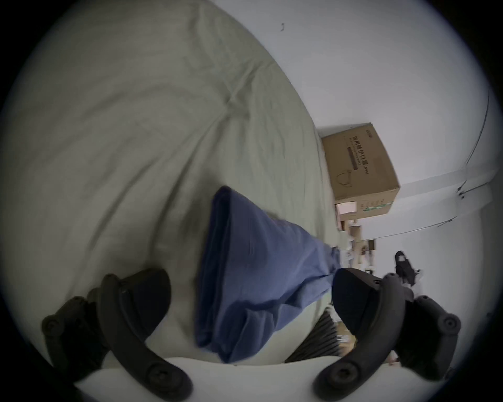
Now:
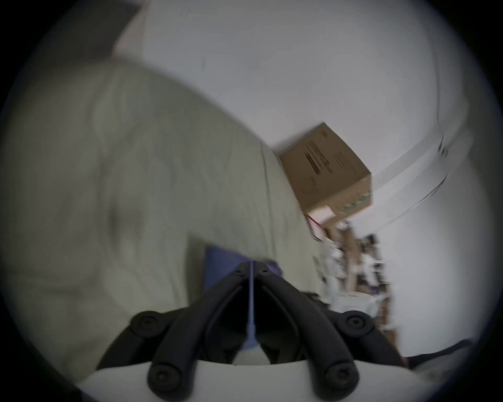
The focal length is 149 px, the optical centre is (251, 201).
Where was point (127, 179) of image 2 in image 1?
[233, 135]
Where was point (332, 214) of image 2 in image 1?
[354, 211]
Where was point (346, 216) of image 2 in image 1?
[364, 216]
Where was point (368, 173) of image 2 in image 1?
[398, 186]
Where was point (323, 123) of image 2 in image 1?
[370, 124]
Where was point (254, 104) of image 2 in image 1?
[315, 86]
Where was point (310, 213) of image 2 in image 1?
[339, 203]
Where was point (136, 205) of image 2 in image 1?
[244, 164]
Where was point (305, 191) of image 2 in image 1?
[339, 182]
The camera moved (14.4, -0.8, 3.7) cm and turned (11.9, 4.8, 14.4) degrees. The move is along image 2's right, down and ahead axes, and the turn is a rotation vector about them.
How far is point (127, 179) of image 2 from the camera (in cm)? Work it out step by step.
Same point in image 1: (233, 135)
Lens distortion: too large to triangulate
Depth ~ 19.3 cm
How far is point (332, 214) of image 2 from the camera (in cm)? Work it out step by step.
Same point in image 1: (354, 211)
Lens distortion: too large to triangulate
Depth ~ 98.7 cm
